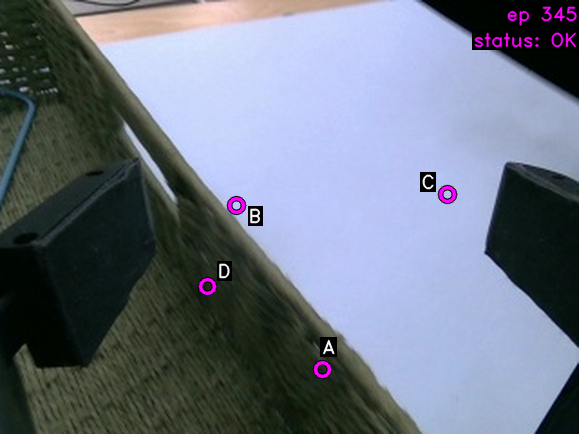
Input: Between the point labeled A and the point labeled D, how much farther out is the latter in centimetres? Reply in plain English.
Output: 8.3 cm, approximately.
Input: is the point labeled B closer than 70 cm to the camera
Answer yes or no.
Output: yes
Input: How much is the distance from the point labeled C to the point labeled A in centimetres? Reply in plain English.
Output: Around 28.6 cm.
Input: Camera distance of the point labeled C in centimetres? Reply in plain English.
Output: Maybe 37.6 cm.
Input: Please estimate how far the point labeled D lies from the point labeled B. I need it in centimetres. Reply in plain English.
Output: Straight line: 10.1 cm.
